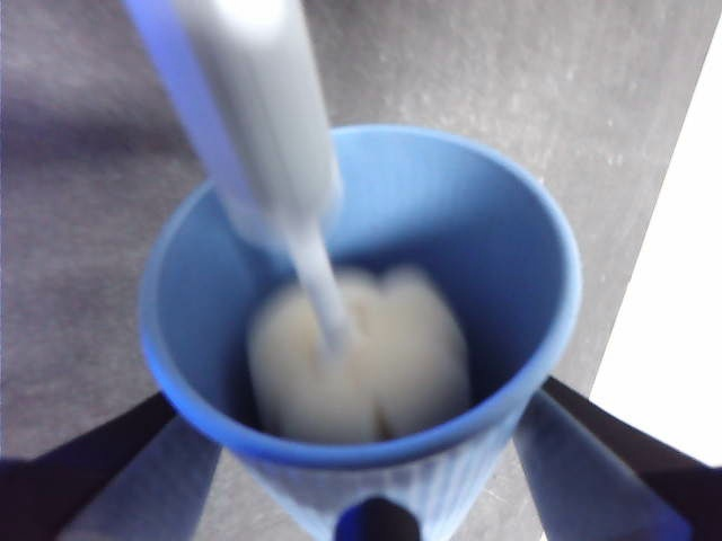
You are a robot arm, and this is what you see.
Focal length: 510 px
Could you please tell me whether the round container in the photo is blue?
Yes, the round container is blue.
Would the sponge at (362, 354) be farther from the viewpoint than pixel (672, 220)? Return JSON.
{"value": false}
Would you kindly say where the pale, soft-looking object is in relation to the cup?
The pale, soft-looking object is inside the cup.
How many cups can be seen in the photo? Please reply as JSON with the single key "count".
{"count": 1}
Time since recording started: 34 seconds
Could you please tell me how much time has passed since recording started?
34 seconds have passed since recording started.
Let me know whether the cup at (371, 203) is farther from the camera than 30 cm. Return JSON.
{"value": false}
